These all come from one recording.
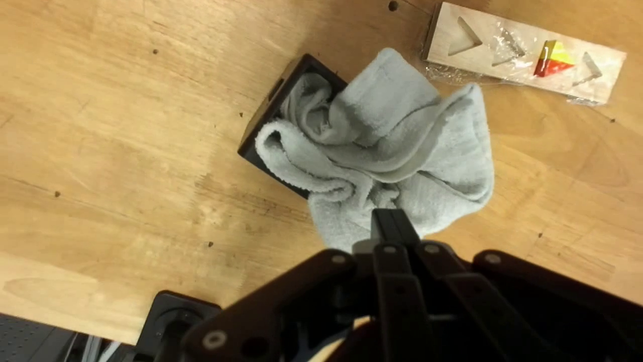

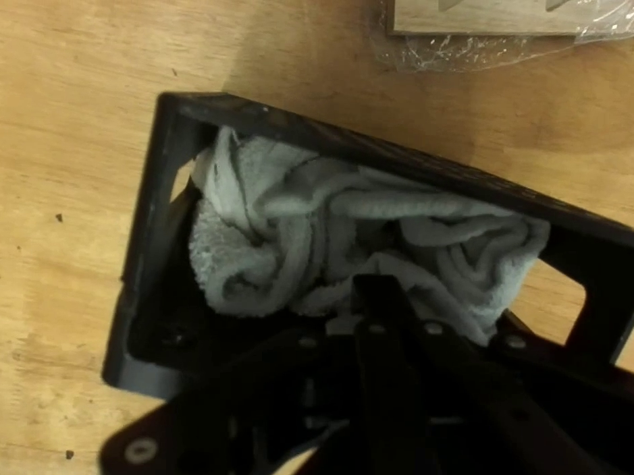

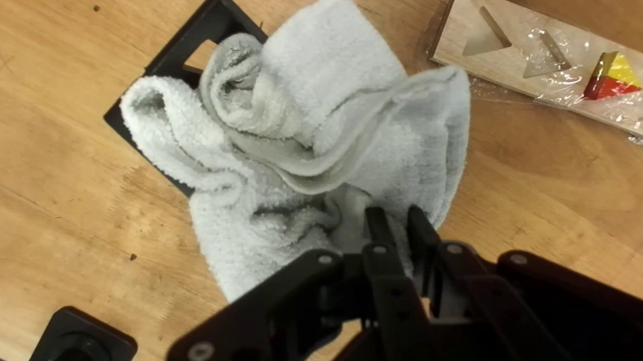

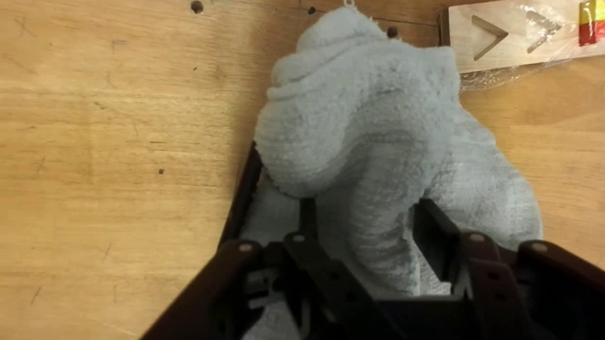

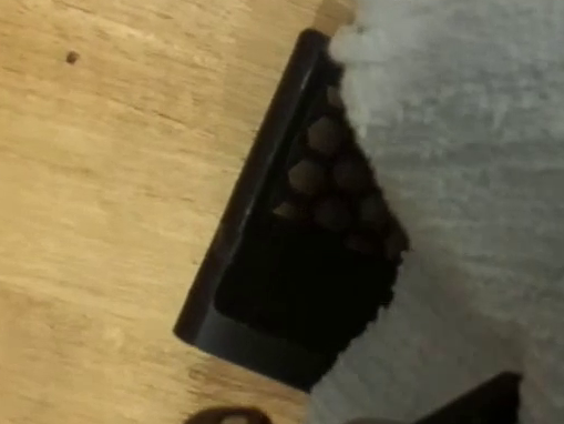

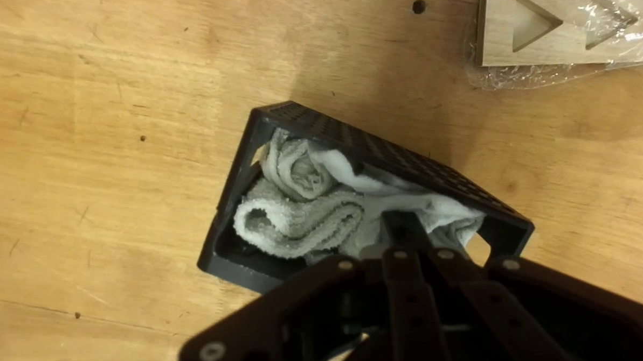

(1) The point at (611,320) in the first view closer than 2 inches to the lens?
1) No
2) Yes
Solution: 1) No
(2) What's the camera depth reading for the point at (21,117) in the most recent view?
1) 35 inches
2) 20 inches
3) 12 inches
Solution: 3) 12 inches
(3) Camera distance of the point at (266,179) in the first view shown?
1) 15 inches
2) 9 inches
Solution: 1) 15 inches
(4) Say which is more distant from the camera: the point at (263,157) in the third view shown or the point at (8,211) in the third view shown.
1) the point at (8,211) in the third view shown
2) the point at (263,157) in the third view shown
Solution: 1) the point at (8,211) in the third view shown
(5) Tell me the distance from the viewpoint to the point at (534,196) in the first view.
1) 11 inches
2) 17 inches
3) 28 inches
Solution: 2) 17 inches
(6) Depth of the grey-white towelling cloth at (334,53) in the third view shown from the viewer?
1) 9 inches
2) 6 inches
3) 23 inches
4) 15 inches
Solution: 2) 6 inches
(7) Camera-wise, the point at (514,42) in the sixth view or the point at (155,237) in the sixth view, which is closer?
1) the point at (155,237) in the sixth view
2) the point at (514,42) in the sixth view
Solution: 2) the point at (514,42) in the sixth view
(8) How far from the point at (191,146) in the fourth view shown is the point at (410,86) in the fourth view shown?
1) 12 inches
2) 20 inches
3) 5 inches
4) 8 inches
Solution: 4) 8 inches
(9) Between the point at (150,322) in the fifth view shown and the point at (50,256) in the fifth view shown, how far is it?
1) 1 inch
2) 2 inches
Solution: 2) 2 inches
